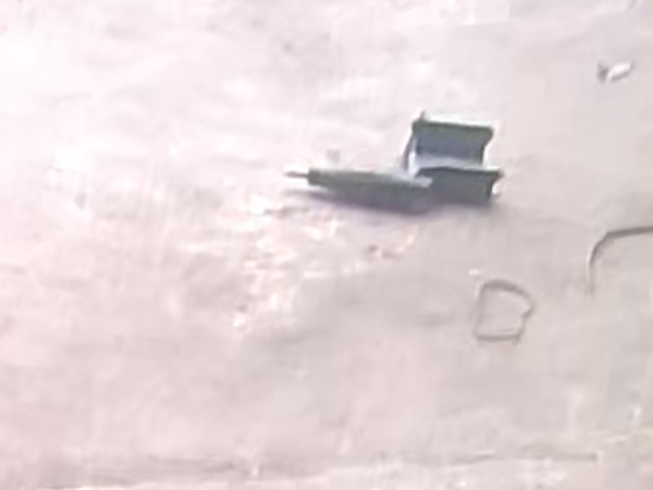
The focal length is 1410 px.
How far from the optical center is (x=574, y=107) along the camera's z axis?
1.211 m

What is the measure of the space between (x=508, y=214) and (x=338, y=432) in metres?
0.282

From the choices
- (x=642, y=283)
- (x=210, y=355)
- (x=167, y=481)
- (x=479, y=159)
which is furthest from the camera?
(x=479, y=159)

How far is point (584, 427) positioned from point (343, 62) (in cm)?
53.6

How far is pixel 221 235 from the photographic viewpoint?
1029 mm

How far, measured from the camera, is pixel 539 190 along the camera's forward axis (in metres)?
1.101

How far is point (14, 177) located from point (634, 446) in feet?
1.653

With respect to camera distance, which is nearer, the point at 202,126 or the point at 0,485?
the point at 0,485

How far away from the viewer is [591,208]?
107.2 centimetres

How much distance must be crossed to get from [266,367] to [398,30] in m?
0.546

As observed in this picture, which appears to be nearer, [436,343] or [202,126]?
[436,343]

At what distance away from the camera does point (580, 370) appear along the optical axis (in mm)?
903

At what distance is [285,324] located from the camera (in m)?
0.945

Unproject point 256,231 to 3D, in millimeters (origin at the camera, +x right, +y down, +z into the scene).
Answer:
(-51, -10, 1035)

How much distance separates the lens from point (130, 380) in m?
0.884

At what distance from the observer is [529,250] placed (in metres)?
1.017

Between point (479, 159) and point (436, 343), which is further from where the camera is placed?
point (479, 159)

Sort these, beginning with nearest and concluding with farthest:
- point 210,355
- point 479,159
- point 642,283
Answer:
point 210,355 → point 642,283 → point 479,159

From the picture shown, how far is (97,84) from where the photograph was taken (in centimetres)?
120.2

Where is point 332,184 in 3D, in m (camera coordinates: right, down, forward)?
(0.004, -0.045, 1.081)

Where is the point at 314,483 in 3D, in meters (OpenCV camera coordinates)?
(-0.006, 0.133, 0.780)

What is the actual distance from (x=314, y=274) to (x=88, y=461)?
0.246 meters

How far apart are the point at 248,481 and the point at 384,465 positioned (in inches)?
3.09
